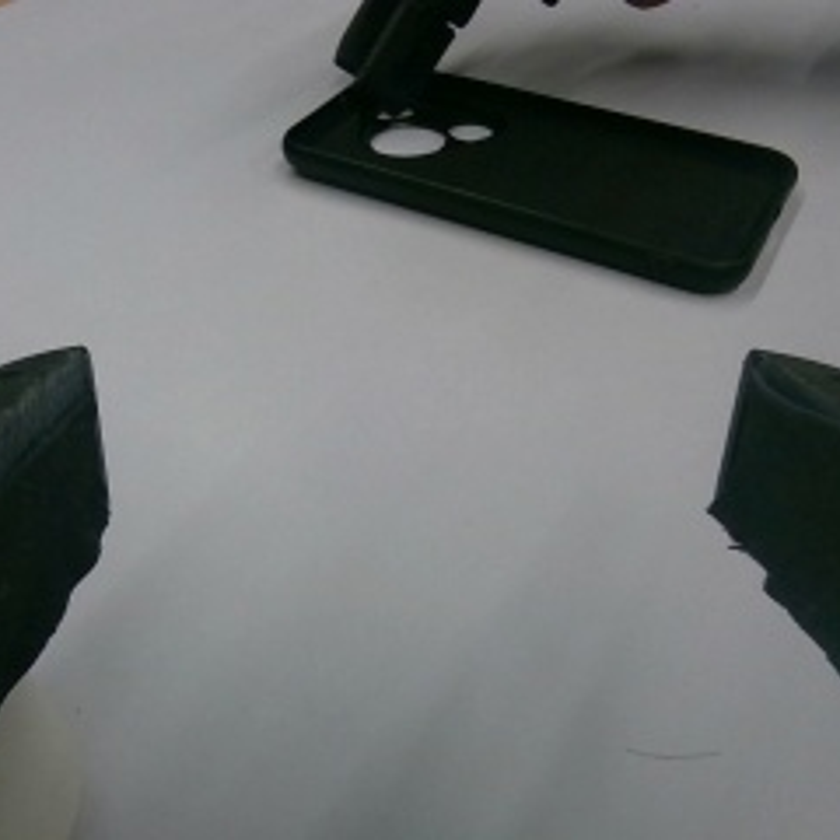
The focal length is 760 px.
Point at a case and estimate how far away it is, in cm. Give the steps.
Location: (596, 166)
Edge pixels: (331, 104), (768, 230)
Size in pixels = sqrt((768 - 331)^2 + (230 - 104)^2) = 455 px
Real size ≈ 17.0 cm
Depth = focal length * real size / size in pixels = 760 * 17.0 / 455 = 28.4 cm
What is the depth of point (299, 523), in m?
0.175
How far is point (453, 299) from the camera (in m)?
0.230
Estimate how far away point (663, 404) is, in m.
0.195
